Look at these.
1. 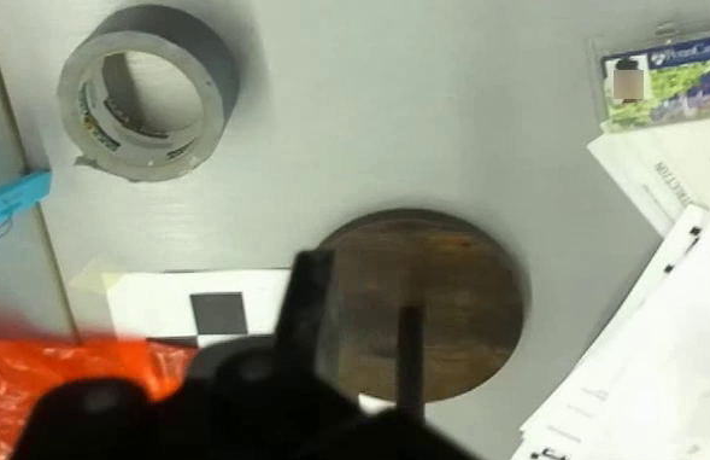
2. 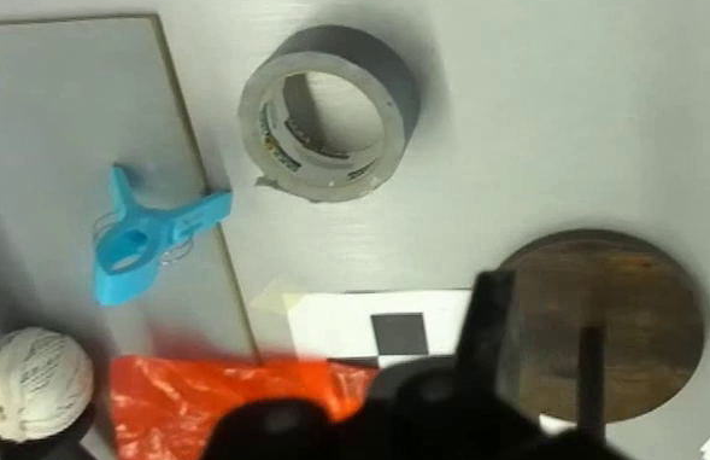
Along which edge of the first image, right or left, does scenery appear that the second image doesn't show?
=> right
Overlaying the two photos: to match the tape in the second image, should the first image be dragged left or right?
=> right
